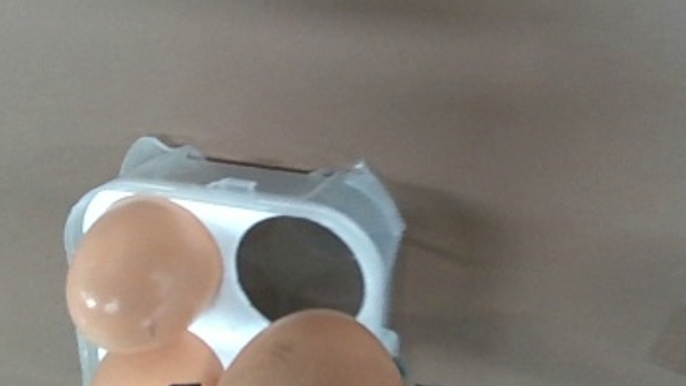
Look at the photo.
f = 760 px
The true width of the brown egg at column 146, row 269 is 4 cm.
